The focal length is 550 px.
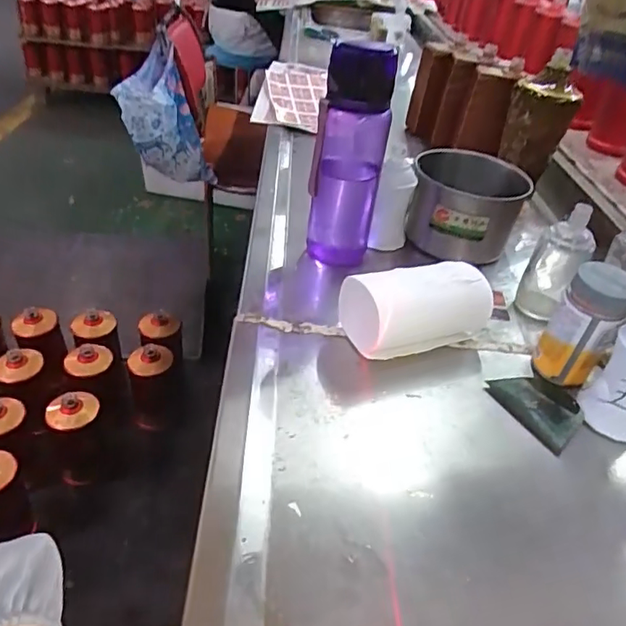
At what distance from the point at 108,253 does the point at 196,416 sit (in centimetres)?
78.2

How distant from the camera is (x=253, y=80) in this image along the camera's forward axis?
2.345 m

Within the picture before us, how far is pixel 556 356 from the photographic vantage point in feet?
1.639

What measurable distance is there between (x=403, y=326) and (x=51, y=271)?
154.4cm

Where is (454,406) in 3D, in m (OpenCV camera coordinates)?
(0.123, 0.082, 0.481)

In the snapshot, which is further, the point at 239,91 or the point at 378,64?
the point at 239,91

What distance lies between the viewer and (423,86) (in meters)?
1.066

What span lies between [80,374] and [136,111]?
0.557 metres

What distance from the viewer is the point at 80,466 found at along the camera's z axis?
103.4 cm

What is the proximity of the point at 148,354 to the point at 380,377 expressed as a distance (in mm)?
698

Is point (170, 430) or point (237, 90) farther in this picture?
point (237, 90)

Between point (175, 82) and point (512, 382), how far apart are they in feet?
3.228

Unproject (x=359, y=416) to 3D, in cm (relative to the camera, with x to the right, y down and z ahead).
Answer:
(3.7, 8.5, 45.0)

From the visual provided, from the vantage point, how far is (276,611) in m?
0.318

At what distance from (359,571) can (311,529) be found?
41 mm

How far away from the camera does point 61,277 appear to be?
1.752 metres

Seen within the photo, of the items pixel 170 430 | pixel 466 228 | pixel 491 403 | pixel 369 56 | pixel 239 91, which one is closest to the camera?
pixel 491 403

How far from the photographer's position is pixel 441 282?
0.510 meters

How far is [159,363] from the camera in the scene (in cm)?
103.7

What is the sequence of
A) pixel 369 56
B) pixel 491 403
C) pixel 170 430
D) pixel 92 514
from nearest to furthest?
pixel 491 403 → pixel 369 56 → pixel 92 514 → pixel 170 430

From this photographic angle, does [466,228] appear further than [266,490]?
Yes

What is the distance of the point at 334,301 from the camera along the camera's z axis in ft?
1.988

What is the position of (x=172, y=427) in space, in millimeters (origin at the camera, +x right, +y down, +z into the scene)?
(-281, 231, 1111)
